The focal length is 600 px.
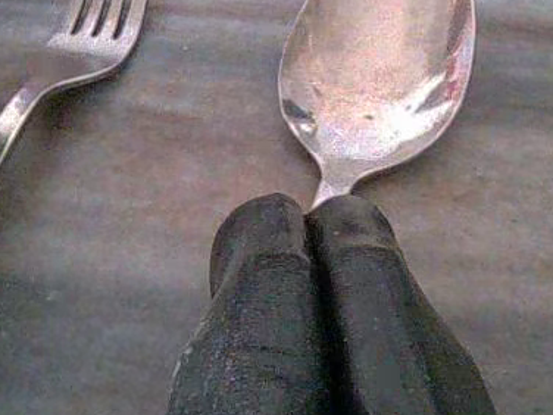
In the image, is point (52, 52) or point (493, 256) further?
point (52, 52)

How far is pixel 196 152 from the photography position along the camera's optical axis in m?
0.116

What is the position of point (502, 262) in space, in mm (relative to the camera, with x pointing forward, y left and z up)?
(101, -38, -9)

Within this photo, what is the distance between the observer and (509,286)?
0.324 ft

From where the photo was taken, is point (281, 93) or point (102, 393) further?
point (281, 93)

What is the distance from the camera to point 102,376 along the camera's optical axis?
0.294 ft

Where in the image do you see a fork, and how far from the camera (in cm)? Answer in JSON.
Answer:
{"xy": [69, 68], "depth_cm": 13.0}

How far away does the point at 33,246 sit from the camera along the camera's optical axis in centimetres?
10.3

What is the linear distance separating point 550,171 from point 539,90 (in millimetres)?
21

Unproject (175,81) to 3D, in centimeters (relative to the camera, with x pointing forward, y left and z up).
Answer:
(12.8, 2.2, 2.8)

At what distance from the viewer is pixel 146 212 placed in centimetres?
10.8

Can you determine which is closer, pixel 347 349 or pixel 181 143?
pixel 347 349

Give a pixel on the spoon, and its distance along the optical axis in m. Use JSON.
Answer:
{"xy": [380, 38], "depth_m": 0.131}

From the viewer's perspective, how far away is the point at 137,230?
0.345 ft

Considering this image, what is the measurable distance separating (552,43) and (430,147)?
4.3cm

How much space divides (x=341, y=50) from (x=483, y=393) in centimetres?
8.8

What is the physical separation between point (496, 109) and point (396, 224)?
37 mm

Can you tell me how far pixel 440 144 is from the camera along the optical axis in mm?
122

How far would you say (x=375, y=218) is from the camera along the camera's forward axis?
0.329 feet
